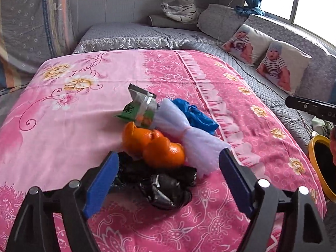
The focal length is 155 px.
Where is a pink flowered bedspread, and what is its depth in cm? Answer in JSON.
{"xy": [73, 132], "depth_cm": 23.8}
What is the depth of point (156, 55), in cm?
52.4
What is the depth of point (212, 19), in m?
1.741
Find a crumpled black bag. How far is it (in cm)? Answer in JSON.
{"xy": [161, 185], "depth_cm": 15.3}
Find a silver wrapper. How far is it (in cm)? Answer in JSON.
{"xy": [141, 102], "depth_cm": 26.4}
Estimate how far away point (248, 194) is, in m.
0.066
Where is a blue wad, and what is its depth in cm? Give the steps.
Pixel: (199, 114)
Edge pixels: (173, 99), (215, 133)
Span in pixels = √((215 − 173)² + (133 − 99)²) = 54 px
Physical span ≈ 9.9 cm
Depth = focal length × physical span / span in pixels = 155 × 9.9 / 54 = 28.4 cm
